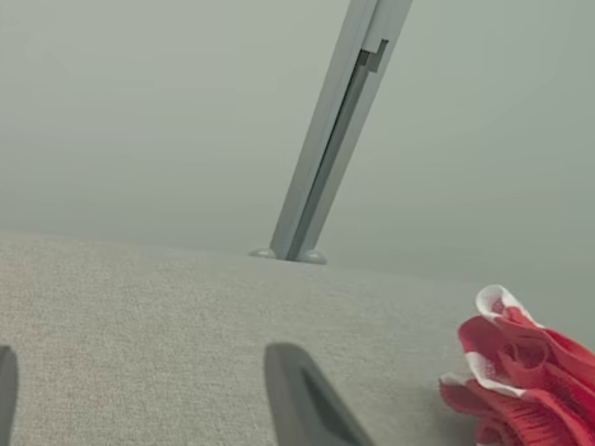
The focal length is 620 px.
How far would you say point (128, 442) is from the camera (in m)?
0.25

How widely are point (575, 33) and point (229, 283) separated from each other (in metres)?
0.58

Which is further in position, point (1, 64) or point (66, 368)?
point (1, 64)

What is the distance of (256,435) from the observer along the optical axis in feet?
0.92

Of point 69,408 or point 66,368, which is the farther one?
point 66,368

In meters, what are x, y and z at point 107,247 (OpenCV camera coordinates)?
(-0.134, 0.016, 0.436)

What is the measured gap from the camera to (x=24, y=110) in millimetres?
638

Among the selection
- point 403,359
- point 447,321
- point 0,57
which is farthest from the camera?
point 0,57

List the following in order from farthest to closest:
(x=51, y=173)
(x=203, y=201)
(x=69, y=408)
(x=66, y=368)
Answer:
(x=203, y=201) > (x=51, y=173) > (x=66, y=368) > (x=69, y=408)

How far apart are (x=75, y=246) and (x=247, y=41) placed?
35.0cm

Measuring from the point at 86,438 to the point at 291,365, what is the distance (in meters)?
0.18

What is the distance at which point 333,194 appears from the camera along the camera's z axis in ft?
2.67

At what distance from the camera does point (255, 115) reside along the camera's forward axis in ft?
2.39

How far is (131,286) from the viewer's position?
38.0 cm

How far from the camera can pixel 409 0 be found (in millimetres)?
738

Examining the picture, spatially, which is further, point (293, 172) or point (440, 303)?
point (293, 172)

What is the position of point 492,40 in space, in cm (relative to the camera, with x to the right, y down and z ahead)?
(20.9, -19.8, 78.8)

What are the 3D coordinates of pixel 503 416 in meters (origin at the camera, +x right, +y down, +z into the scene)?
(0.088, 0.084, 0.283)

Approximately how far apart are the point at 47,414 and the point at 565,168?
2.611ft

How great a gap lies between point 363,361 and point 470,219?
1.839ft

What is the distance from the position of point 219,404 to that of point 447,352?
0.18 metres

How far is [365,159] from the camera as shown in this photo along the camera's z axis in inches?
31.83

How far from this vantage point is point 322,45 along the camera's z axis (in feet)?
2.37
